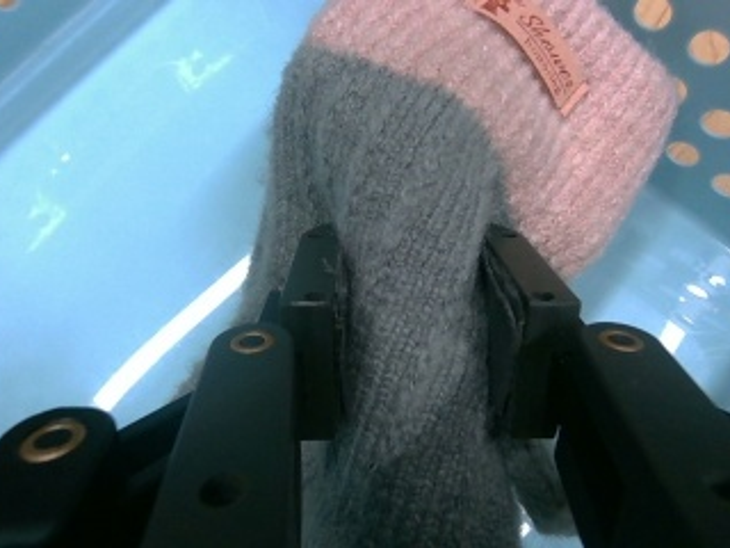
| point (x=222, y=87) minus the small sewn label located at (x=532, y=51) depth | 2.9 inches. |
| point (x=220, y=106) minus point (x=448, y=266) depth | 3.4 inches. |
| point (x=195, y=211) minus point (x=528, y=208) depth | 2.3 inches. |
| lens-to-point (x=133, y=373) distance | 6.2 inches. |
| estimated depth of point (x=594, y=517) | 2.6 inches. |
